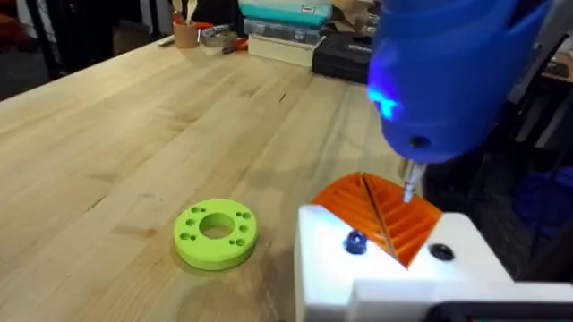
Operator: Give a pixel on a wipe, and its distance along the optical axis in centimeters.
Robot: I don't see a wipe.
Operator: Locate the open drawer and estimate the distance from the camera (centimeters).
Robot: The camera can't see the open drawer from here.
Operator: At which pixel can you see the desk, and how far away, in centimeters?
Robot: [134, 134], 50 centimeters
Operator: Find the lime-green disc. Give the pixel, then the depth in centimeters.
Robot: [216, 233], 36 centimeters
